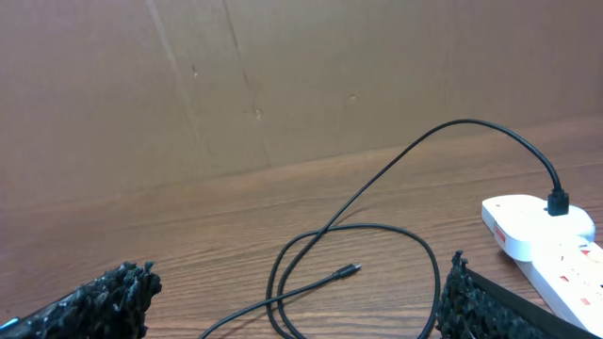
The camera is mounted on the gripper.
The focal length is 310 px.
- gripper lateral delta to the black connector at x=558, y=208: Right by 222 millimetres
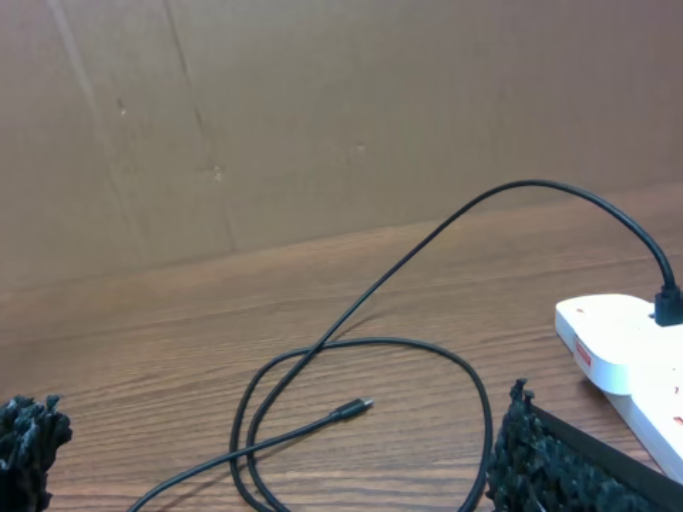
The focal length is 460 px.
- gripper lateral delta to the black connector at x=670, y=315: Right by 222 millimetres
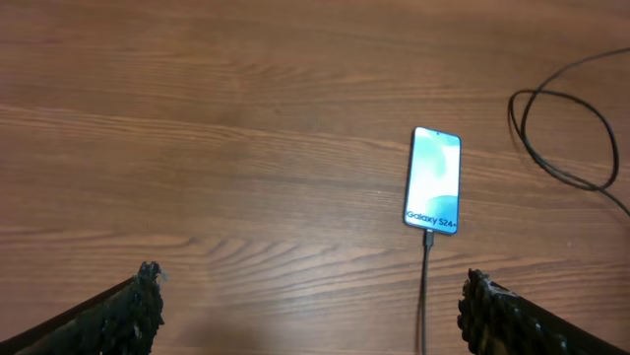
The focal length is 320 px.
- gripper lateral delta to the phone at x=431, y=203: Right by 162 millimetres
